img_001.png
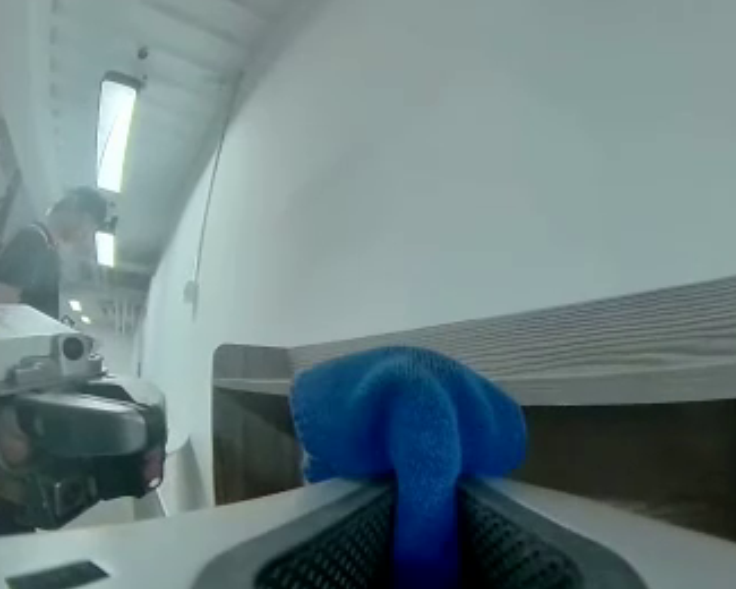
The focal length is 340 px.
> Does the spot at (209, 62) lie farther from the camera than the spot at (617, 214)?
yes
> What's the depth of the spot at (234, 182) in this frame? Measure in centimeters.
127.5 cm
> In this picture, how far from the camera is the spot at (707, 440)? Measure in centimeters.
13.6 cm
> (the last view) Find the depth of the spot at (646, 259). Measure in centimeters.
20.6 cm
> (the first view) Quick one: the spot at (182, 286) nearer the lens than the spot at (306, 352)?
no
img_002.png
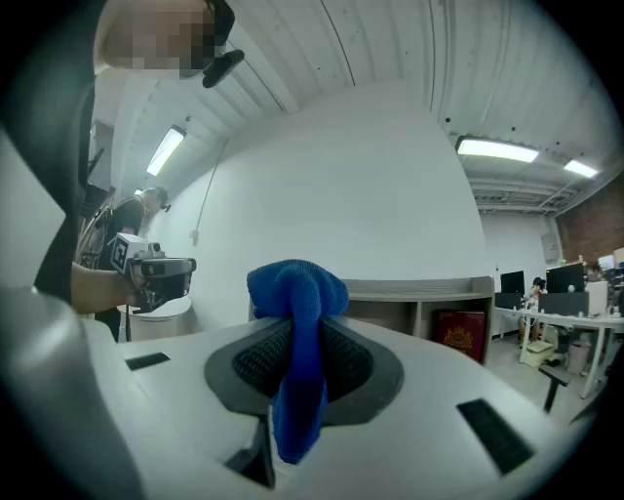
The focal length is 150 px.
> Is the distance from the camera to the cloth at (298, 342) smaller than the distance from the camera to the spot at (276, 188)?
yes
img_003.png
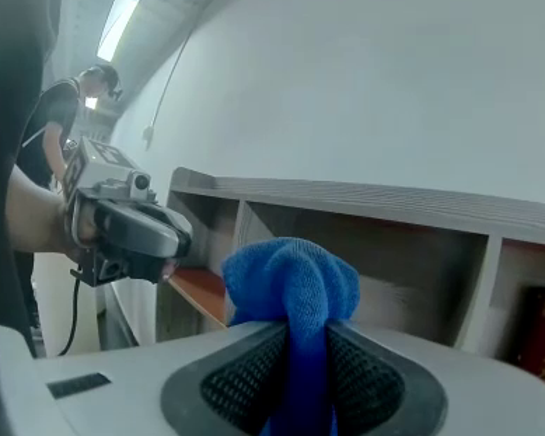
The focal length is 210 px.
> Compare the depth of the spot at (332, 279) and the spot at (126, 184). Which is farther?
the spot at (126, 184)
